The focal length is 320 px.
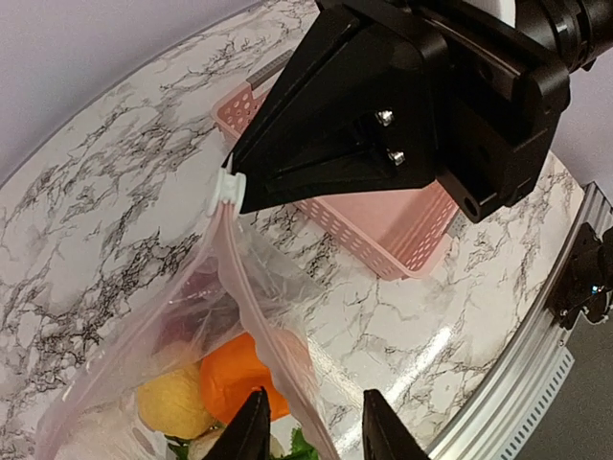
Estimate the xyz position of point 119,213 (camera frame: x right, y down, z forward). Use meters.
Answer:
(-0.255, -0.030, 0.374)

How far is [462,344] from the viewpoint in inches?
14.39

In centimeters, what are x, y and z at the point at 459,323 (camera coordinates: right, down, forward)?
(18.7, 11.1, 37.3)

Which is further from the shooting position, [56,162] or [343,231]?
[56,162]

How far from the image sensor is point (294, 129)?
9.2 cm

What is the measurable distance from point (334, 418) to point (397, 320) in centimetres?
13.6

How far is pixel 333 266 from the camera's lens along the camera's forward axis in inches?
14.97

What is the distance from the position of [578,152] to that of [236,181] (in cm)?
66.5

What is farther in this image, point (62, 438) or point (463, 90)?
point (62, 438)

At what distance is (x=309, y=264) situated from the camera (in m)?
0.379

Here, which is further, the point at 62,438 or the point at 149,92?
the point at 149,92

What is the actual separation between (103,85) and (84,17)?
13.6 cm

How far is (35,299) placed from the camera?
32.6 cm

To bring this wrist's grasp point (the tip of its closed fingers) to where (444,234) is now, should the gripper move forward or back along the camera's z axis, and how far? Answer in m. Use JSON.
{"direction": "forward", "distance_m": 0.224}

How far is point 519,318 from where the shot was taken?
0.382 metres

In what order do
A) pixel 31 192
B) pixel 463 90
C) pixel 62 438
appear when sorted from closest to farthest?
pixel 463 90 → pixel 62 438 → pixel 31 192

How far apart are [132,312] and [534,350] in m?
0.541

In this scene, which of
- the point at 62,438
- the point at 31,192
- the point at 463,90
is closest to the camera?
the point at 463,90

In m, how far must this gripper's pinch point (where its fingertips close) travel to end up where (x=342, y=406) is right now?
0.280

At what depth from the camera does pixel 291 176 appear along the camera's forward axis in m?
0.118

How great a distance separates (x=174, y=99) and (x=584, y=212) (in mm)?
734

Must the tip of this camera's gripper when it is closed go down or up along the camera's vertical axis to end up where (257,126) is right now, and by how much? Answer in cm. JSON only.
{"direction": "up", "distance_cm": 8.9}

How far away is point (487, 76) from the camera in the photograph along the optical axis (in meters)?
0.069

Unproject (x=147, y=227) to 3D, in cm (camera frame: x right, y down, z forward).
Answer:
(-20.9, -1.1, 37.2)

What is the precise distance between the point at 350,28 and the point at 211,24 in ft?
1.832

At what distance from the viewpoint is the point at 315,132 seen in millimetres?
92

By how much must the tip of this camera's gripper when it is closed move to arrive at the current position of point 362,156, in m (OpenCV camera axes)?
(0.018, -0.084, 0.029)
